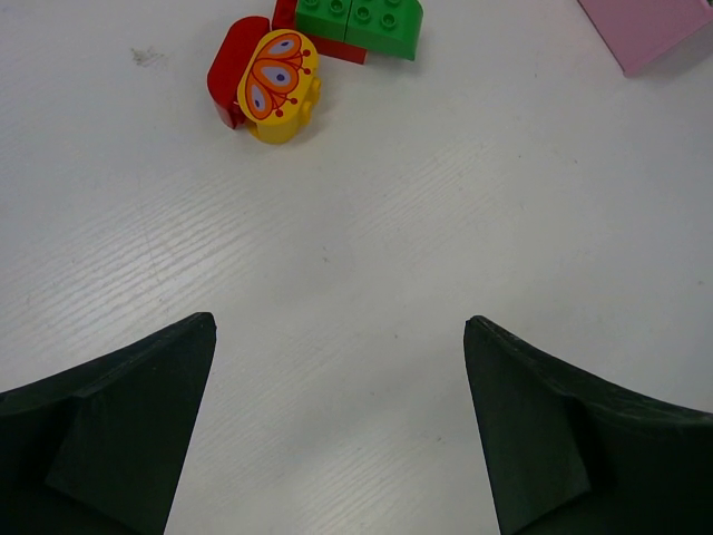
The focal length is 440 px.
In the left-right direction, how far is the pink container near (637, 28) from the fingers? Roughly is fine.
right by 20 cm
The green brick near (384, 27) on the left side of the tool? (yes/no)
no
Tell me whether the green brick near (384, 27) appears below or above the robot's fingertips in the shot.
above
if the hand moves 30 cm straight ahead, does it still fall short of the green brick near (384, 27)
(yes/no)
no
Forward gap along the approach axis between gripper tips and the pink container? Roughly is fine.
~24 cm
